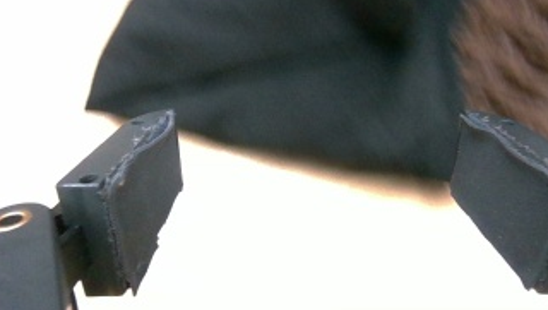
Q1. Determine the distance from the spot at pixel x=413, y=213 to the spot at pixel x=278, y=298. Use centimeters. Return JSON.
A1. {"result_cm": 5.6}

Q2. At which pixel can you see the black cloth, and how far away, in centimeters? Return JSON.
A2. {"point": [290, 47], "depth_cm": 17.7}

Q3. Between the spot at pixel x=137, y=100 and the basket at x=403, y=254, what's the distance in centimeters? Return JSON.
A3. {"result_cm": null}

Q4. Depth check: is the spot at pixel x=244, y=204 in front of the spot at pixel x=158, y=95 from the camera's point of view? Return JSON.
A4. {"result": true}

